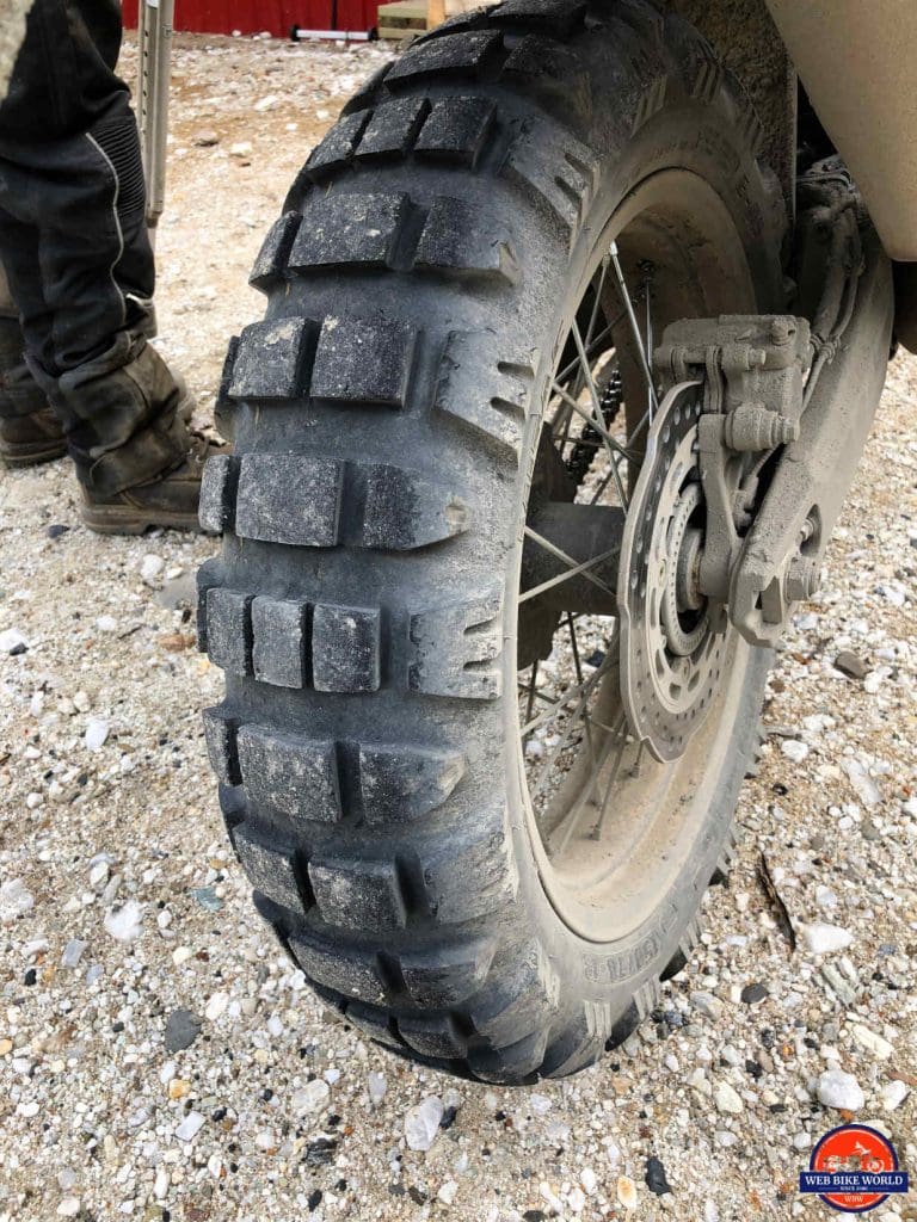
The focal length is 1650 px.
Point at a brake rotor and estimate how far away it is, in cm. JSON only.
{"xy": [669, 588], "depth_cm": 100.0}
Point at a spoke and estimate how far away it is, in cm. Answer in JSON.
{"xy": [584, 711], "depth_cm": 115.6}
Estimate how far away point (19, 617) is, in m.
1.539
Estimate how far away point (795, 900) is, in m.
1.183
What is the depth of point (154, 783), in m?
1.324
